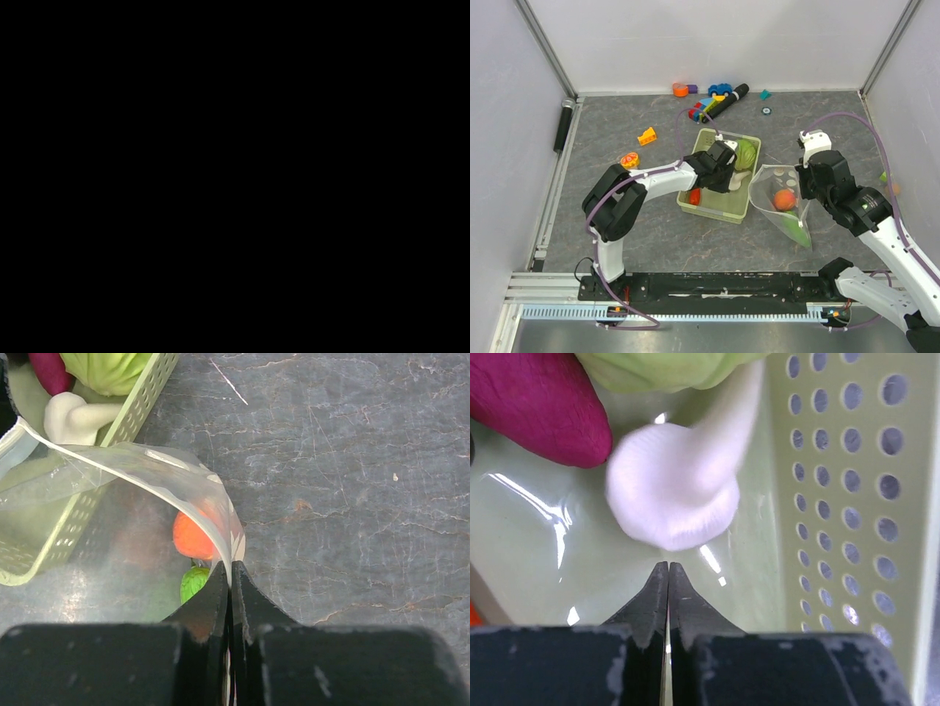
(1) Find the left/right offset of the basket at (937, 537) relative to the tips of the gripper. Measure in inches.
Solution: 3.2 inches right
